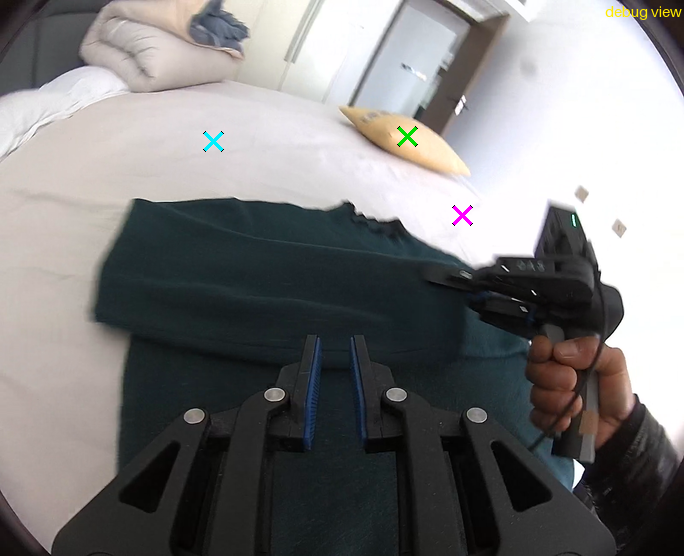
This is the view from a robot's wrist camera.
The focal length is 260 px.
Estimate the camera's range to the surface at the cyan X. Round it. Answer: 0.40 m
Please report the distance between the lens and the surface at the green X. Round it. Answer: 0.72 m
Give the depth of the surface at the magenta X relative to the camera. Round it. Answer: 0.64 m
